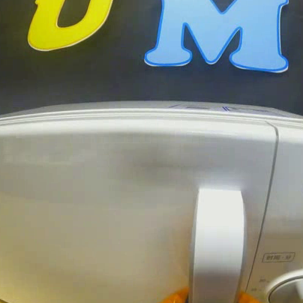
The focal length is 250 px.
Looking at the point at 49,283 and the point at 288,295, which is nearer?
the point at 288,295

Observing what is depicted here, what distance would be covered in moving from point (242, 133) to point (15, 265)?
0.655ft

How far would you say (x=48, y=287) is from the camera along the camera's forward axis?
0.518ft

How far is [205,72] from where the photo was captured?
55.0cm

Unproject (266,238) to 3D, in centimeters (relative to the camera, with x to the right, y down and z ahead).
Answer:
(5.6, 4.9, 10.5)

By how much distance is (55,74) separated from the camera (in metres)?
0.626

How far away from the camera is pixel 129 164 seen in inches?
4.42

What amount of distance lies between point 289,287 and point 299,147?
0.095m

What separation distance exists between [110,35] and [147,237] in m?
0.626

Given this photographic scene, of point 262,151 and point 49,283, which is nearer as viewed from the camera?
point 262,151

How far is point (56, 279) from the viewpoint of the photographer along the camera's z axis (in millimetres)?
151

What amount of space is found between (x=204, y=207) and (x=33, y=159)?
0.095 m

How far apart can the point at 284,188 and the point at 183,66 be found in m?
0.527

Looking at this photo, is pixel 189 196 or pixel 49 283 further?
pixel 49 283

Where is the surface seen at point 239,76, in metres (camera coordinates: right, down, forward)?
(0.193, -0.212, 0.532)

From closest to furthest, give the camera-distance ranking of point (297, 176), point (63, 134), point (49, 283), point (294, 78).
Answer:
point (297, 176), point (63, 134), point (49, 283), point (294, 78)

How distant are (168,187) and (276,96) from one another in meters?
0.525

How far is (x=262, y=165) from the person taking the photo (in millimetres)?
98

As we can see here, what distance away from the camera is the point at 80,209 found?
0.411 feet

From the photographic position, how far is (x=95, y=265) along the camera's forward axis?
0.135 metres

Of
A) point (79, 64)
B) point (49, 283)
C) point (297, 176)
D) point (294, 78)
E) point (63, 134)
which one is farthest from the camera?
point (79, 64)

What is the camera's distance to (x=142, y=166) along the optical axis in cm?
11.1

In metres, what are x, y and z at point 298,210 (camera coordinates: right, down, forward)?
(0.069, 0.030, 0.098)
